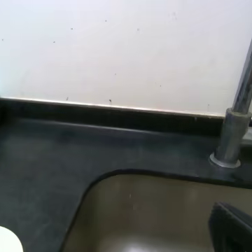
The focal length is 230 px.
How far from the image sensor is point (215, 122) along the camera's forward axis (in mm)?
495

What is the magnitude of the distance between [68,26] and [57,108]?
17.7 centimetres

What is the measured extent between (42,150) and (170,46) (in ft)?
1.05

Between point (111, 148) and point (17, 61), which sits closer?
point (111, 148)

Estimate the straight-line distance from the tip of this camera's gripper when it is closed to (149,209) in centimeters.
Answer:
24.2

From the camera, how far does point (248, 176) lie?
0.40m

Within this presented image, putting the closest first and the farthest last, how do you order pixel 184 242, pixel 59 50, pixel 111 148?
pixel 184 242, pixel 111 148, pixel 59 50

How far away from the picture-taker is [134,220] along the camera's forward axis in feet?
0.99

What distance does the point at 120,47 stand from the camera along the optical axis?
0.47 m

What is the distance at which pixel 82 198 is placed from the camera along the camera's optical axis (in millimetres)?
317

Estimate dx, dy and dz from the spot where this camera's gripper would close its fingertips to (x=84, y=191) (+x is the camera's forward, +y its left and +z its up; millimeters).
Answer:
(231, 49, -60)

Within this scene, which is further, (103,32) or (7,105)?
(7,105)

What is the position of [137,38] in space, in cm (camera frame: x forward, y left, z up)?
(46.1, -2.2, 17.3)

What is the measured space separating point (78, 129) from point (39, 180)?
0.18 m

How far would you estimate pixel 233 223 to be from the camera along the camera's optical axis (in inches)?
3.41

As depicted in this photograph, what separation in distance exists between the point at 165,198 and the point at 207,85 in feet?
0.85

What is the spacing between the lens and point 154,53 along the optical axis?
0.47m

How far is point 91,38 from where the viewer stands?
466 mm

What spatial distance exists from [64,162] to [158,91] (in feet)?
0.82

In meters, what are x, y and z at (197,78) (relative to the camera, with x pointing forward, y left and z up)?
(0.482, -0.142, 0.097)

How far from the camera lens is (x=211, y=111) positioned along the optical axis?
50.6 centimetres

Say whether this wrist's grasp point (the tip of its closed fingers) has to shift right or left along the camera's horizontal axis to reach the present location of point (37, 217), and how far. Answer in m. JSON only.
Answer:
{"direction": "left", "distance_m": 0.101}

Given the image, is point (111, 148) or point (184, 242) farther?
point (111, 148)

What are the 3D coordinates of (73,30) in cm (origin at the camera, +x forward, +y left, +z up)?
(46.2, 10.7, 19.6)

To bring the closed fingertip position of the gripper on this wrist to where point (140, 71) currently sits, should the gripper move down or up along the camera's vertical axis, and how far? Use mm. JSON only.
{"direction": "up", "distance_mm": 149}

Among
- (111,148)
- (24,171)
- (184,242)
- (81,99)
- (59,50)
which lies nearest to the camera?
(184,242)

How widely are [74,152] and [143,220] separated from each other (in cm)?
18.1
